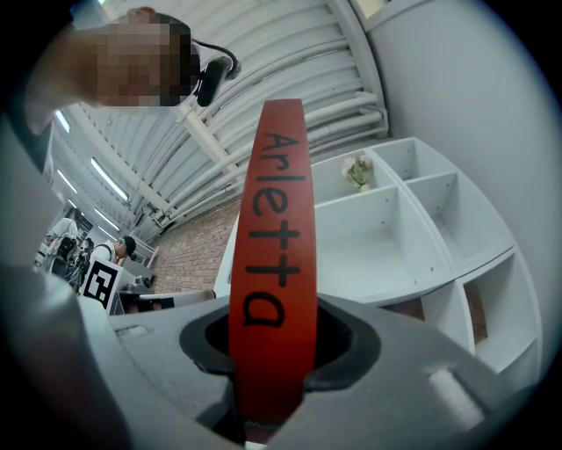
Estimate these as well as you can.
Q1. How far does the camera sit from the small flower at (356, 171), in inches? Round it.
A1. About 22 inches.

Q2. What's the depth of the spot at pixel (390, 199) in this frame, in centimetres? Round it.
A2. About 41 centimetres.

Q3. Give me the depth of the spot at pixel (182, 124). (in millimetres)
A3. About 1168 millimetres.

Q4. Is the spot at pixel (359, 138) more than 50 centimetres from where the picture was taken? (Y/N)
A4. Y.

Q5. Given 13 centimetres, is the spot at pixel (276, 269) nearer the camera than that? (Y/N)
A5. Y.

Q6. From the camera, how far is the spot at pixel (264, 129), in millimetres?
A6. About 100 millimetres.

